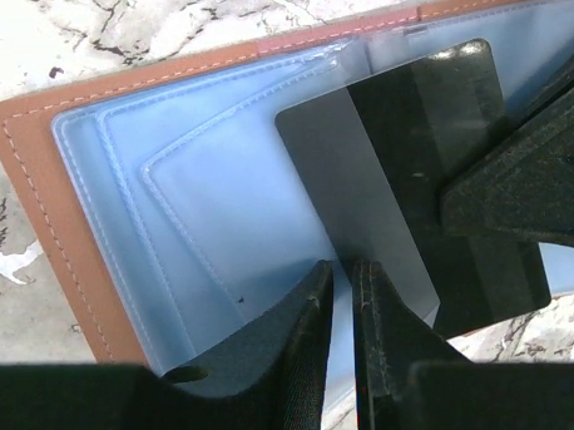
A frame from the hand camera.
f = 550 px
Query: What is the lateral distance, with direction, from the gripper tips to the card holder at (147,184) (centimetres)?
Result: 4.4 to the left
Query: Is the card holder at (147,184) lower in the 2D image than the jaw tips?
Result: no
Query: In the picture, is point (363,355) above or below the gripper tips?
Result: below
